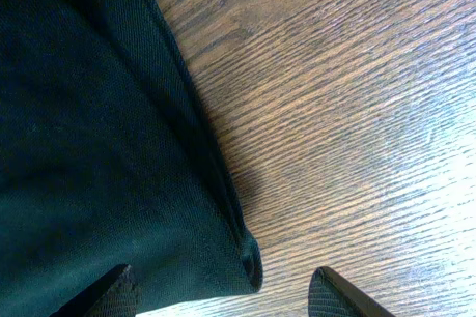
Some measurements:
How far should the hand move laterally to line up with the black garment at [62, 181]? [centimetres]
Left 7.0 centimetres.
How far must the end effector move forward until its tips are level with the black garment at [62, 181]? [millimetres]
58 millimetres.
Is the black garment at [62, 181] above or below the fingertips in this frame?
Above.
